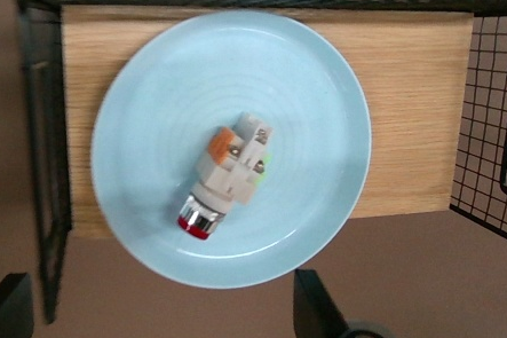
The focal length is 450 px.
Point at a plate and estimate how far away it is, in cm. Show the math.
Pixel: (221, 65)
Edge pixels: (92, 149), (370, 149)
Span in pixels = 370 − 92 = 278 px
Actual span ≈ 18.2 cm
Distance = focal length × actual span / span in pixels = 450 × 18.2 / 278 = 29.5 cm
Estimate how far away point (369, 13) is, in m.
0.298
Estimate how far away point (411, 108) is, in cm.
31.9
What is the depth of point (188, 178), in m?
0.293
